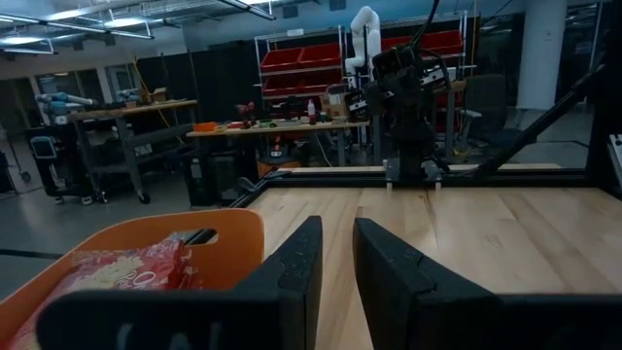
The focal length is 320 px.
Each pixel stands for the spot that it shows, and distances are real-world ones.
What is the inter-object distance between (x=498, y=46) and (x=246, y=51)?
10.246 ft

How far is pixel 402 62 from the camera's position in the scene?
1.839 ft

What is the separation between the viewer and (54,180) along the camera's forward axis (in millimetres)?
3583

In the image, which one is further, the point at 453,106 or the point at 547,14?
the point at 547,14

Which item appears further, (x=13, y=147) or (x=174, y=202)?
(x=13, y=147)

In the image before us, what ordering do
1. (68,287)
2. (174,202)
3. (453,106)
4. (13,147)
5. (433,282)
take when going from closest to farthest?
(433,282)
(68,287)
(453,106)
(174,202)
(13,147)

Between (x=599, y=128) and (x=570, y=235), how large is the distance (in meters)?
0.261

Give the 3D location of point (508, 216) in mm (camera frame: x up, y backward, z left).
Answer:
(-67, -545, -341)

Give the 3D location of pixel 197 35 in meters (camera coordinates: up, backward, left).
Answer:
(2.225, -4.877, 1.804)

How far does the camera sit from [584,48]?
3.653m

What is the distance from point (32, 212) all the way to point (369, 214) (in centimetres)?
433.7

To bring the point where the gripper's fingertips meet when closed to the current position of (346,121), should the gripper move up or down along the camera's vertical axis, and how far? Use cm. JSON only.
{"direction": "up", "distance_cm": 52.1}

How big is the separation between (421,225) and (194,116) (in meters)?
3.919

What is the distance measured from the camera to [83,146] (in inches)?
133.36

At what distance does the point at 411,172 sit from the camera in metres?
0.730

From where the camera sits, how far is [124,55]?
15.967 ft

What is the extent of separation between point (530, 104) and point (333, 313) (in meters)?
4.465

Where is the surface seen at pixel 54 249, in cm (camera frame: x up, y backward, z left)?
(-58.1, -253.9, 211.0)

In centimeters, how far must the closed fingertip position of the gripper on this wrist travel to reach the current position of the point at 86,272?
26.3

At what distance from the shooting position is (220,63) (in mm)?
4093

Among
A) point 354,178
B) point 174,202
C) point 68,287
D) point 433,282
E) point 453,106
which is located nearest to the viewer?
point 433,282

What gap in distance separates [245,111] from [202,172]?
719mm

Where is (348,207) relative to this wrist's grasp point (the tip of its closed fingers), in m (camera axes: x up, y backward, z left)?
(-0.042, -0.540, -0.062)

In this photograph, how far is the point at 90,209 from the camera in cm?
335.0

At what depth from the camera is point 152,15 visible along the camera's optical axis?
479.8cm

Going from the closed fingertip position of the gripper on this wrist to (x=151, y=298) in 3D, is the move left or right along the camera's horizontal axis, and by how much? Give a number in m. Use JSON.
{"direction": "left", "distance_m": 0.028}

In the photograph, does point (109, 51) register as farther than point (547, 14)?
Yes
